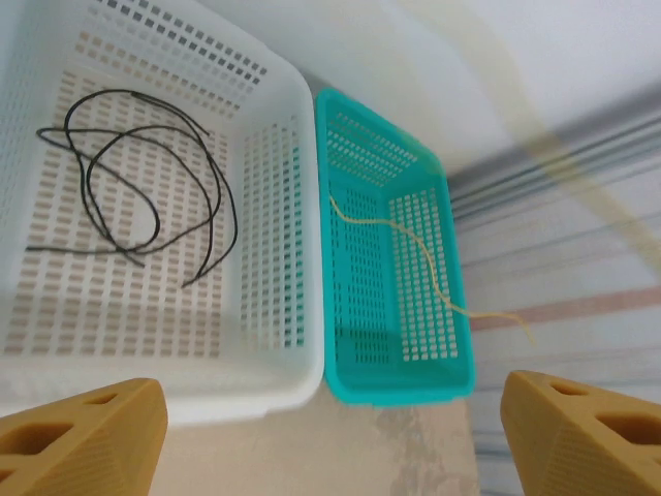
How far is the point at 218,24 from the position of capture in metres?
0.38

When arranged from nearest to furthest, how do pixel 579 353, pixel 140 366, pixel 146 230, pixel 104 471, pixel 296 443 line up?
pixel 104 471, pixel 140 366, pixel 146 230, pixel 296 443, pixel 579 353

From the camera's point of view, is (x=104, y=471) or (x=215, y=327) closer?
(x=104, y=471)

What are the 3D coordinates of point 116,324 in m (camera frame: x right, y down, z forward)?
(-0.177, 0.067, 0.336)

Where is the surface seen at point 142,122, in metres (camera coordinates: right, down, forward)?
(-0.186, -0.124, 0.404)

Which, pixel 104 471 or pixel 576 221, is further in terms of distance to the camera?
pixel 576 221

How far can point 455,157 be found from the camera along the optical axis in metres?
0.82

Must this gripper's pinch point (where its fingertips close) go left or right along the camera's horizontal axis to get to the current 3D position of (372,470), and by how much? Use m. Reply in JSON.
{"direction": "right", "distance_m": 0.056}

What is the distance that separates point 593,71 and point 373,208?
387mm

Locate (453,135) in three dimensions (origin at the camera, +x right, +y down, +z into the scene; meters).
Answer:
(0.238, -0.204, 0.748)

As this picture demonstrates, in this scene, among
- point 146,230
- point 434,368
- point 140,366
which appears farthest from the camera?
point 434,368

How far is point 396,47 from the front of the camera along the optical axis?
21.69 inches

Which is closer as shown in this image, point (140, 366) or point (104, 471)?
point (104, 471)

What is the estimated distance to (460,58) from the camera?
0.57 metres

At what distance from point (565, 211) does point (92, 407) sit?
0.78 metres

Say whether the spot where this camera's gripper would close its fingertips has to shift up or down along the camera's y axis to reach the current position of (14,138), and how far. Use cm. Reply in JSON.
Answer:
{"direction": "up", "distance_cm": 11.1}

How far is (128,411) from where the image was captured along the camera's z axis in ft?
0.26

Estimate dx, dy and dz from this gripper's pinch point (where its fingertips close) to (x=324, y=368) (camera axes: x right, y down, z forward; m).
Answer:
(-0.002, 0.073, 0.258)

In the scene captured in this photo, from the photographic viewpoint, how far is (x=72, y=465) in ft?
0.21

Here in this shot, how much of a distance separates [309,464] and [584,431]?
428 mm

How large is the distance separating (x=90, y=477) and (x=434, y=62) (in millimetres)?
625

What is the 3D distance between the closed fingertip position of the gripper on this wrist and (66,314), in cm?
30.1

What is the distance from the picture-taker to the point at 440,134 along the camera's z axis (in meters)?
0.74

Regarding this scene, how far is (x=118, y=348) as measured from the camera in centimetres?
33.2

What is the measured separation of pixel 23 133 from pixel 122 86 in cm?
12.1

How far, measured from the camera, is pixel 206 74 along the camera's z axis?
42.0 centimetres

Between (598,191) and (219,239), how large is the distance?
62.6cm
